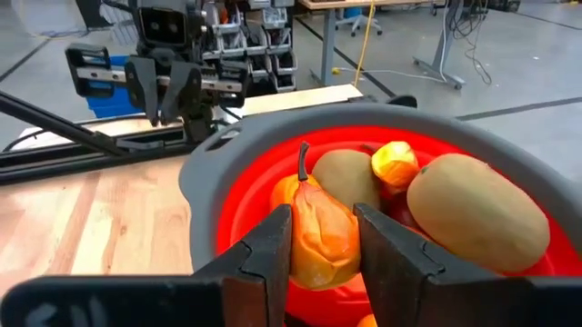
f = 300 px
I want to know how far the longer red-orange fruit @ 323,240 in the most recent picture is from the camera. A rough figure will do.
Approximately 4 in
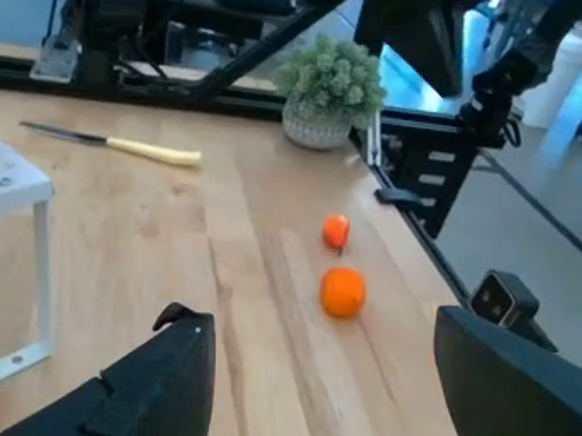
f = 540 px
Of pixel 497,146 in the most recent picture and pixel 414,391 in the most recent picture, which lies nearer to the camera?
Pixel 414,391 in the most recent picture
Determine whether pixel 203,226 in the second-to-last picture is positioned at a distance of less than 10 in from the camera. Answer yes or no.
Yes
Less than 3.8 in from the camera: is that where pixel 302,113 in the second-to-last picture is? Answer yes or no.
No
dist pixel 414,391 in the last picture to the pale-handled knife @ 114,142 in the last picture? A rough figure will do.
Approximately 17 in
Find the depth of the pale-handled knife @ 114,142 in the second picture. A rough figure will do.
Approximately 24 in
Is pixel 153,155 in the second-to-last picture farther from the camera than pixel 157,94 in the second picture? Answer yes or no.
No
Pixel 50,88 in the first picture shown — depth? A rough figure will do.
Approximately 100 in
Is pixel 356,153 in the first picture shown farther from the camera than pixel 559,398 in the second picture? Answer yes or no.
Yes
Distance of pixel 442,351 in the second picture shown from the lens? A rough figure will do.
Approximately 4 in
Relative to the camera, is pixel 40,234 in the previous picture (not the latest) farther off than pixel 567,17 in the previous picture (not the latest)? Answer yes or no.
No
